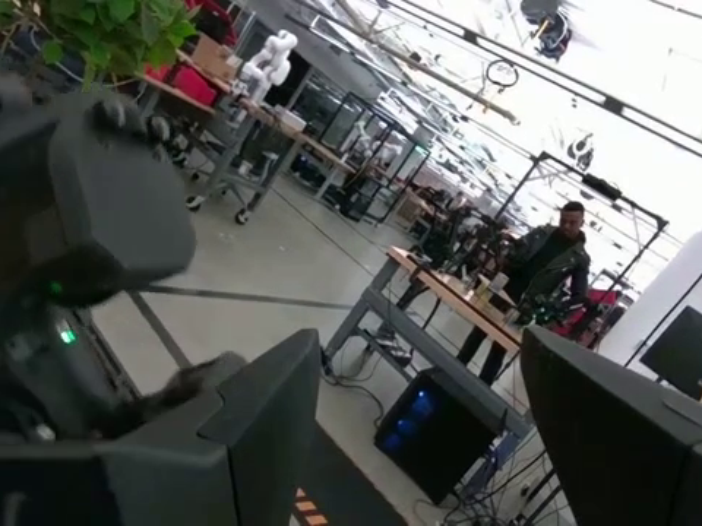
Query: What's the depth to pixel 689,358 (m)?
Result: About 2.12 meters
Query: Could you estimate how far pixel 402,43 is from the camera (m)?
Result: About 5.28 meters
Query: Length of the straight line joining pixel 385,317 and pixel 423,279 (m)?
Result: About 0.32 meters
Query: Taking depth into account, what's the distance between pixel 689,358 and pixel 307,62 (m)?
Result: About 4.62 meters
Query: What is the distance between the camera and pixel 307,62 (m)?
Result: About 5.27 meters
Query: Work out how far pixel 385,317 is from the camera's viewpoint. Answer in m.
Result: About 2.70 meters
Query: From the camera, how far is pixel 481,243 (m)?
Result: About 2.92 meters
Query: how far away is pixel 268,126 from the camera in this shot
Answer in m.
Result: About 3.75 meters
